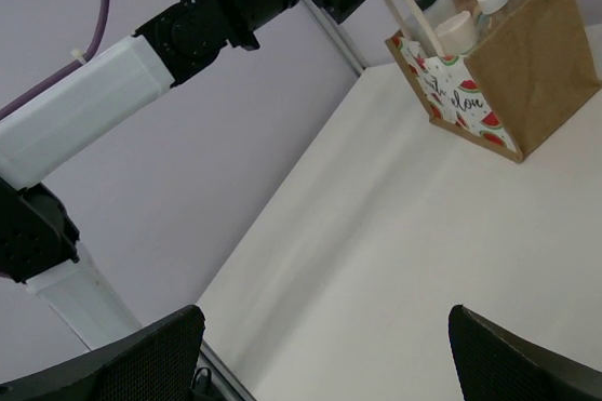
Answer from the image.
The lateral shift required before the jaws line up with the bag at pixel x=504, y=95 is 204 millimetres to the right.
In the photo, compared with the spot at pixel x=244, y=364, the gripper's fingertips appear higher.
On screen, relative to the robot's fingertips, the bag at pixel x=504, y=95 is higher.
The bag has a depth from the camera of 490 millimetres.
